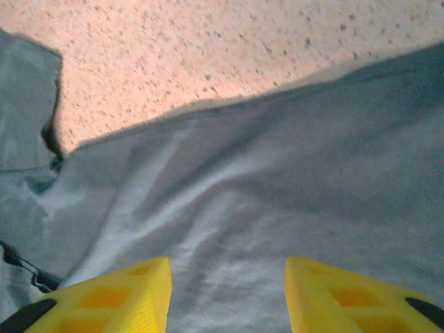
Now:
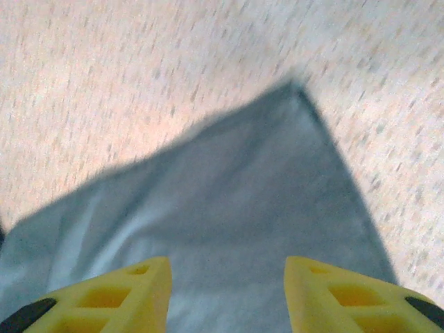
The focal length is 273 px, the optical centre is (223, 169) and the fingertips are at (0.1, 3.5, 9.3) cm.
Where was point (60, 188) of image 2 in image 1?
[135, 115]
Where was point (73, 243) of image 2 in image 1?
[145, 179]
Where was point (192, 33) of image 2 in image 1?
out of view
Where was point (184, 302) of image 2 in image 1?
[267, 269]
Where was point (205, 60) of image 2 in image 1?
out of view
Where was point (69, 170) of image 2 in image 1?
[151, 95]
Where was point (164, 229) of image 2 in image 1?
[262, 184]
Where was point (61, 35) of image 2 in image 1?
out of view
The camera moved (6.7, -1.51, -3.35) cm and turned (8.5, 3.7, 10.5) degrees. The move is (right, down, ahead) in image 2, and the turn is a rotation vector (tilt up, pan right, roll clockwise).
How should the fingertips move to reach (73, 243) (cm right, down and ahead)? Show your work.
In image 1: (145, 179)
Lens distortion: small
With the camera's turn undone = (145, 179) rotated by (-8.5, -3.7, -10.5) degrees = (131, 237)
Parallax in x = 131 - 73 = 58 px
Pixels from centre = 131 - 223 = -92 px
Depth = (focal length * move right - pixels from centre * move ahead) / parallax = (273 * 6.7 - (-92) * (-3.35)) / 58 = (1829.1 - 308.2) / 58 = 1520.9 / 58 = 26.2 cm
Right of the camera = (x - centre x) * depth / focal length = (73 - 223) * 26.2 / 273 = -14.4 cm
Down from the camera = (y - centre y) * depth / focal length = (243 - 169) * 26.2 / 273 = 7.1 cm
From the fingertips = (right, down, depth) - fingertips = (-14.4, 7.1, 26.2) - (0.1, 3.5, 9.3) = (-14.5, 3.6, 16.9) cm
Between the fingers? no
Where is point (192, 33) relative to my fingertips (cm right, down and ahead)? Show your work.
In image 1: out of view, so can't triangulate
Depth by eye ≈ 19.6 cm
Right of the camera = (x - centre x) * depth / focal length = (192 - 223) * 19.6 / 273 = -2.2 cm
Down from the camera = (y - centre y) * depth / focal length = (33 - 169) * 19.6 / 273 = -9.8 cm
From the fingertips = (right, down, depth) - fingertips = (-2.2, -9.8, 19.6) - (0.1, 3.5, 9.3) = (-2.3, -13.3, 10.3) cm
Between the fingers? no
